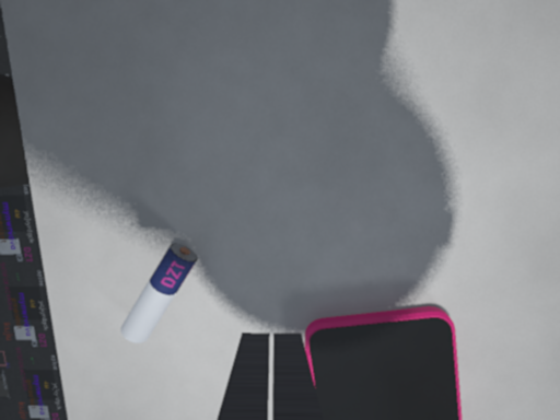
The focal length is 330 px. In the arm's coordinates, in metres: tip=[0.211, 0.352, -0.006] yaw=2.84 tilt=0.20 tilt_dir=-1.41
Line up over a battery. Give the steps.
Battery: pixel (159, 293)
Going straight down, the gripper lands at: (287, 256)
Error right in the image ~ -0.057 m
Error up in the image ~ -0.016 m
Image right, in the arm's axes = (cos(yaw), sin(yaw)) = (cos(2.84), sin(2.84)) = (-0.955, 0.297)
Image up, in the arm's axes = (-sin(yaw), cos(yaw)) = (-0.297, -0.955)
Move = error right * image right + error up * image up = -0.057 * (-0.955, 0.297) + (-0.016) * (-0.297, -0.955) = (0.059, -0.002) m
New position = tip + move = (0.211, 0.352) + (0.059, -0.002) = (0.270, 0.350) m
Length of the move = sqrt(0.059**2 + (-0.002)**2) = 0.059 m
Lined up before moving (within 0.02 m)? 0.059 >= 0.02, so no
